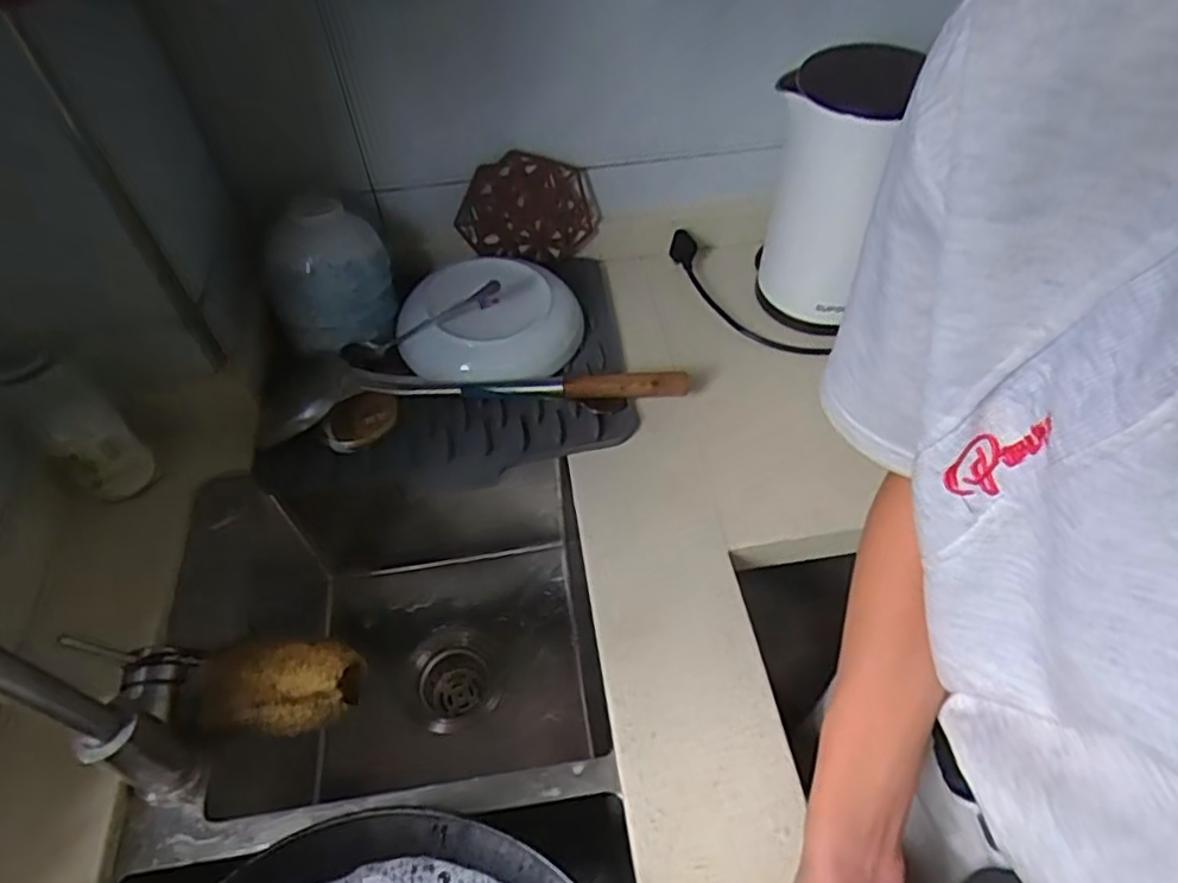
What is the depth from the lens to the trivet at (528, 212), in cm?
80.7
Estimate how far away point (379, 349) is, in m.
0.717
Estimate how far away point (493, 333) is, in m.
0.731
